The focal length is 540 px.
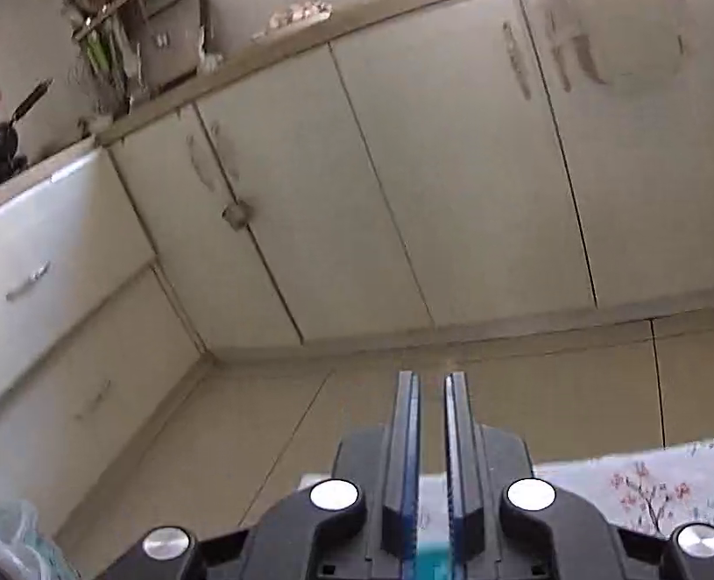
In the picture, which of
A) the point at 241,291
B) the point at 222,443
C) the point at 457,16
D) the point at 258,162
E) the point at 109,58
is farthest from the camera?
the point at 109,58

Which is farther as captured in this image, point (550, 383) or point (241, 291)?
point (241, 291)

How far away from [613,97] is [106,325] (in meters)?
1.259

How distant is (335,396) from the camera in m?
1.282

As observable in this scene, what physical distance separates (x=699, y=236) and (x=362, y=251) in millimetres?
710

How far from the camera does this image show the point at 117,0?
1486mm

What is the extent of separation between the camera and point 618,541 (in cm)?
6.9

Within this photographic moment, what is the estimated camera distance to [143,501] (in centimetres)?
118.4

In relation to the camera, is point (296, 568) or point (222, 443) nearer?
point (296, 568)

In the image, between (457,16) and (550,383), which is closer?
(457,16)

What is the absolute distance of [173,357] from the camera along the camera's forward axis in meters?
1.486

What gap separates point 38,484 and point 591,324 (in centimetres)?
130.4

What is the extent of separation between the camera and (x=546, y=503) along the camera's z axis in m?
0.076

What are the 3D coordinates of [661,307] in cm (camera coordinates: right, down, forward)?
(62.9, 4.4, 99.1)

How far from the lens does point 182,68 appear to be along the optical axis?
150.9 centimetres

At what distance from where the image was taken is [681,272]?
92.9 cm

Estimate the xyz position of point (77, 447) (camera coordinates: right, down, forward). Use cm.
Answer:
(-69.2, 38.5, 115.2)

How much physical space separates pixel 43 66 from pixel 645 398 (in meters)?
2.150

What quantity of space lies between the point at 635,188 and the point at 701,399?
40.8cm

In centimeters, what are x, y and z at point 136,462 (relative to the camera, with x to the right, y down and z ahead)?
(-60.5, 46.3, 131.8)

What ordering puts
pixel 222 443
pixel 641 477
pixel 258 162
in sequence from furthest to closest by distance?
pixel 222 443, pixel 258 162, pixel 641 477

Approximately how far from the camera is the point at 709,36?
2.218ft

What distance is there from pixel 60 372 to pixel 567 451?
1113 millimetres
